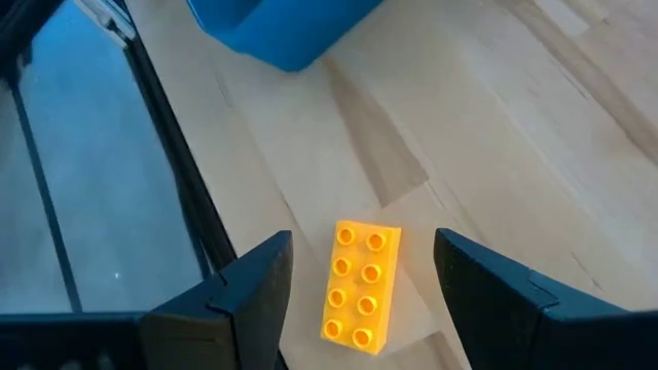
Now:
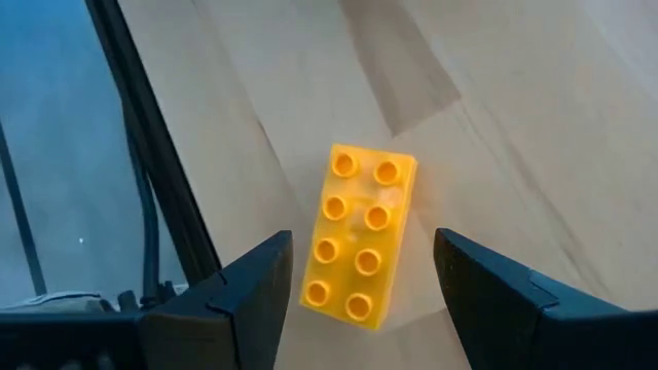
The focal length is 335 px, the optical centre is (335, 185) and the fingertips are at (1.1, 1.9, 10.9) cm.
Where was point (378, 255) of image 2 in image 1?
[374, 300]
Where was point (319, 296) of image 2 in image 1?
[333, 331]
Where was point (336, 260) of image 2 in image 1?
[344, 305]
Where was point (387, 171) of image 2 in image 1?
[375, 240]
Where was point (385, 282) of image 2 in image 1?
[379, 319]
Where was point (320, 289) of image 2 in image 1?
[334, 326]
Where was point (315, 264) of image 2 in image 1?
[329, 308]
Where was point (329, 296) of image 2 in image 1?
[341, 331]
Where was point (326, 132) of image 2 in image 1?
[333, 206]
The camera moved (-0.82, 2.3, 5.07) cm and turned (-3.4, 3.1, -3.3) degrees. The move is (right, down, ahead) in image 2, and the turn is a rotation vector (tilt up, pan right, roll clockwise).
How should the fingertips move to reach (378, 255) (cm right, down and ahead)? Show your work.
Same point in image 1: (374, 300)
Lens distortion: small
Corrected for the turn = (374, 300) rotated by (3.4, -3.1, 3.3) degrees = (349, 279)
Disparity in x = 349 - 378 = -29 px
Pixels from centre = 349 - 335 = 14 px
Depth = (focal length · move right - pixels from centre · move ahead) / disparity = (335 · (-0.82) - 14 · 5.07) / (-29) = (-274.7 - 70.98) / (-29) = -345.68 / (-29) = 11.9 cm
Right of the camera = (x - centre x) · depth / focal length = (378 - 335) · 11.9 / 335 = 1.5 cm
Down from the camera = (y - centre y) · depth / focal length = (255 - 185) · 11.9 / 335 = 2.5 cm
From the fingertips = (right, down, depth) - fingertips = (1.5, 2.5, 11.9) - (1.1, 1.9, 10.9) = (0.4, 0.6, 1.0) cm
If I closed now, would that point be between the fingertips? maybe
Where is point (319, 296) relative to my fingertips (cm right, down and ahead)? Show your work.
Same point in image 1: (333, 331)
Lens distortion: small
Corrected for the turn = (333, 331) rotated by (3.4, -3.1, 3.3) degrees = (307, 307)
Disparity in x = 307 - 319 = -12 px
Pixels from centre = 307 - 335 = -28 px
Depth = (focal length · move right - pixels from centre · move ahead) / disparity = (335 · (-0.82) - (-28) · 5.07) / (-12) = (-274.7 - (-141.96)) / (-12) = -132.74 / (-12) = 11.1 cm
Right of the camera = (x - centre x) · depth / focal length = (319 - 335) · 11.1 / 335 = -0.5 cm
Down from the camera = (y - centre y) · depth / focal length = (296 - 185) · 11.1 / 335 = 3.7 cm
From the fingertips = (right, down, depth) - fingertips = (-0.5, 3.7, 11.1) - (1.1, 1.9, 10.9) = (-1.6, 1.8, 0.2) cm
If I closed now, would that point be between the fingertips? no
